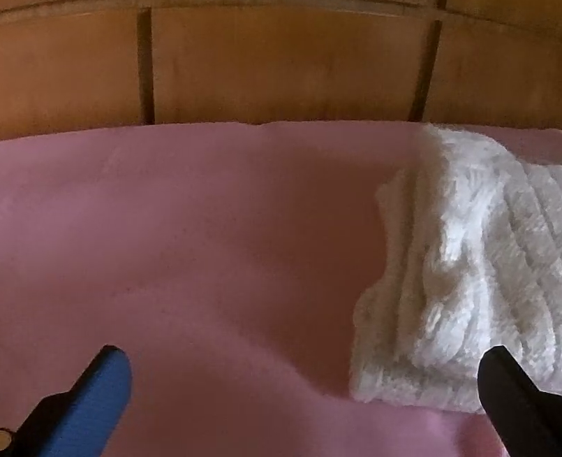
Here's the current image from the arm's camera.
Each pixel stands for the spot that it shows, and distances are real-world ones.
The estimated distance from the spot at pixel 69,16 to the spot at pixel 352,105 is 16.4 inches.
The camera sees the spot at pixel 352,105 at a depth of 24.1 inches.
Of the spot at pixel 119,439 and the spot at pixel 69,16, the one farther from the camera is the spot at pixel 69,16.
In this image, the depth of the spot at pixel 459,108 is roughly 25.9 inches.
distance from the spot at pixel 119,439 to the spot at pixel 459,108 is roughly 26.8 inches
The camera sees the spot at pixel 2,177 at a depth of 15.1 inches.
